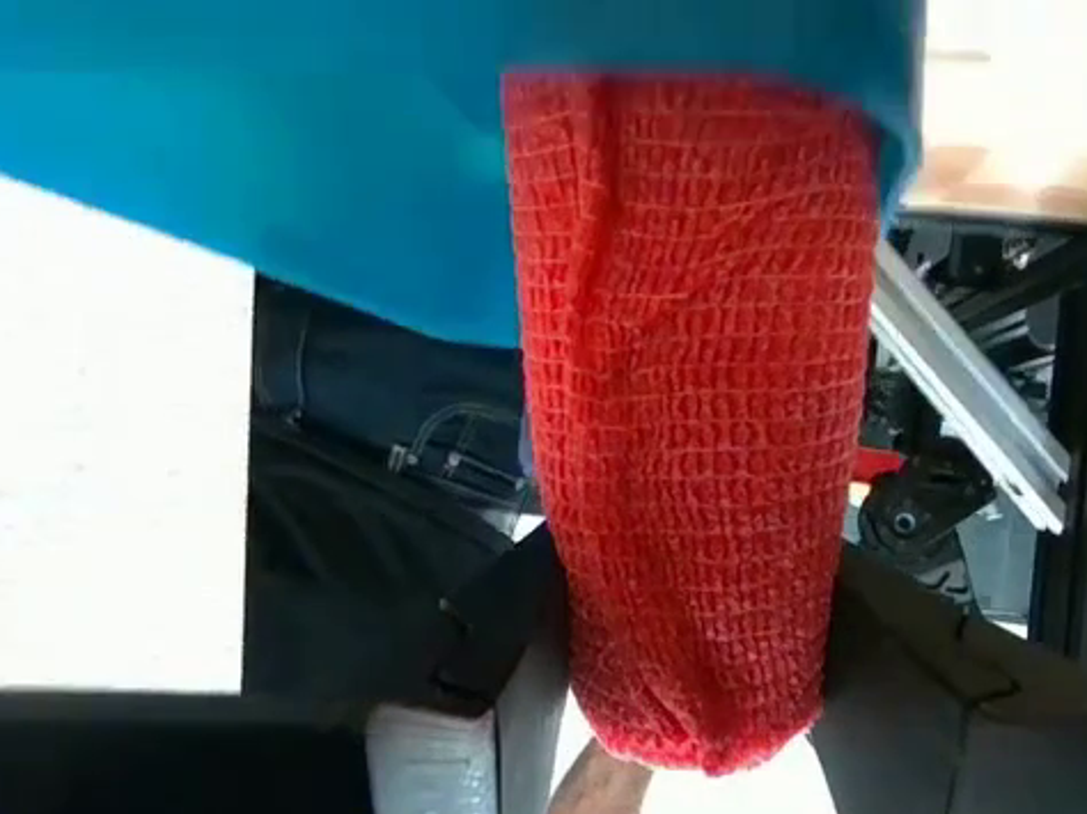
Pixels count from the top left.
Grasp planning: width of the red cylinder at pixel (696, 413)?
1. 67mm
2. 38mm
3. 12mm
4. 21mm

2. 38mm

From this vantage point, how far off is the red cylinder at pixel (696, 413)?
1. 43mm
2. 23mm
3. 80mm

3. 80mm

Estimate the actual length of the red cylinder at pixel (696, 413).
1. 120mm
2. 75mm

2. 75mm

